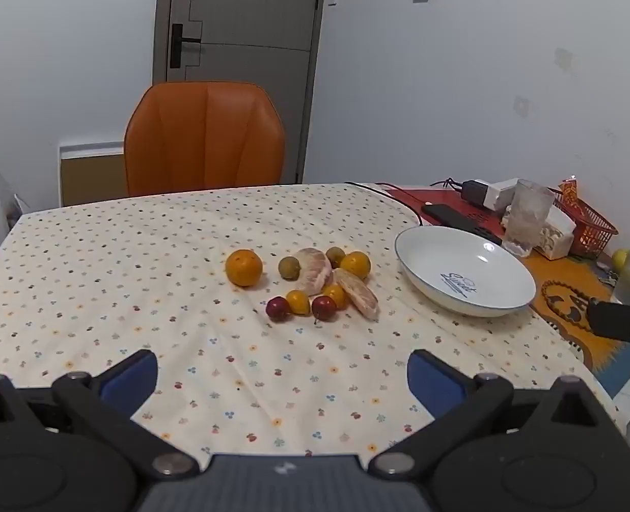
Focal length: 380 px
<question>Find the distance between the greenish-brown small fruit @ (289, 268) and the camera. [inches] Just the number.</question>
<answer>17.7</answer>
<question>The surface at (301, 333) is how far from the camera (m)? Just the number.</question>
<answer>0.375</answer>
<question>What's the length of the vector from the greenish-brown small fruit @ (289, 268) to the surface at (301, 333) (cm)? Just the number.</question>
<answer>10.0</answer>
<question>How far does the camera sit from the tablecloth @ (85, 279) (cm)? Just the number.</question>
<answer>39.4</answer>
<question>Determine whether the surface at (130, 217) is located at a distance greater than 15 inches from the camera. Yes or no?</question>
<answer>yes</answer>
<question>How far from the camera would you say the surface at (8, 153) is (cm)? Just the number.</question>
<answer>142.3</answer>
